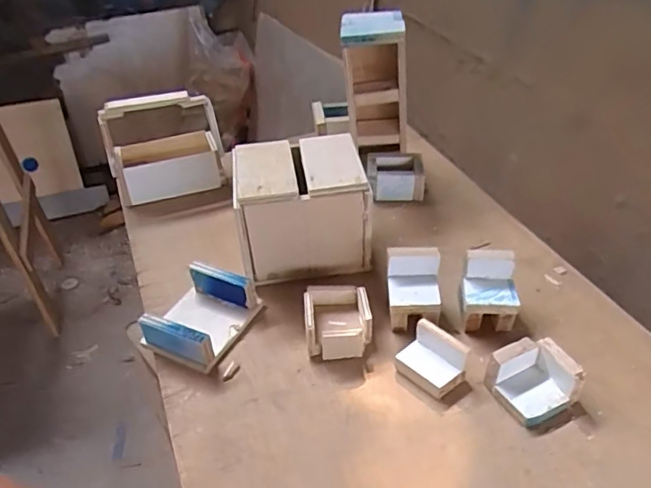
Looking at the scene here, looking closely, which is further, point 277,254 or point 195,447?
point 277,254

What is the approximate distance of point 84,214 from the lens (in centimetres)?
215.0

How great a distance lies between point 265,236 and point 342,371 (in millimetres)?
183

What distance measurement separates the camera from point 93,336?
1.679 metres

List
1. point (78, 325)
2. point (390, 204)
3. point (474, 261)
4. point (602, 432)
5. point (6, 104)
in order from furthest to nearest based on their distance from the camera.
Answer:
point (6, 104)
point (78, 325)
point (390, 204)
point (474, 261)
point (602, 432)

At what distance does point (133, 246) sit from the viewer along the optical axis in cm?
77.7

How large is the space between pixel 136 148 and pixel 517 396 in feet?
2.239

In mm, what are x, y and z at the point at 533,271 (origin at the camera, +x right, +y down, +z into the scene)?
(263, 35, 696)

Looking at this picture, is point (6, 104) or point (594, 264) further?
point (6, 104)

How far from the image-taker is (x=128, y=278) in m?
1.877

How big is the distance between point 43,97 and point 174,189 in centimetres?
153.1

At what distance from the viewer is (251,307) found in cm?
66.1

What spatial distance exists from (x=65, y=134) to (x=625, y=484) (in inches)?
87.12

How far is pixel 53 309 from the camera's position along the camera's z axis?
1772mm

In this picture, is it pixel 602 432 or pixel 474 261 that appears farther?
pixel 474 261

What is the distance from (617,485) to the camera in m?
0.478

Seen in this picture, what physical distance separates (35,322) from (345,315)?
4.695ft

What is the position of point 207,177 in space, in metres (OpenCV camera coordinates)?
(-0.188, -0.105, 0.874)

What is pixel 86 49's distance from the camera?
208.2cm

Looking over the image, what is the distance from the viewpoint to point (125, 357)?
162.5 cm

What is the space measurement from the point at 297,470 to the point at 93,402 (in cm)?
120.0

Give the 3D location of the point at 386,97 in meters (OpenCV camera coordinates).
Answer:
(0.089, -0.213, 0.814)

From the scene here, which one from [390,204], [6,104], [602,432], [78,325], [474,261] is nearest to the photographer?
[602,432]
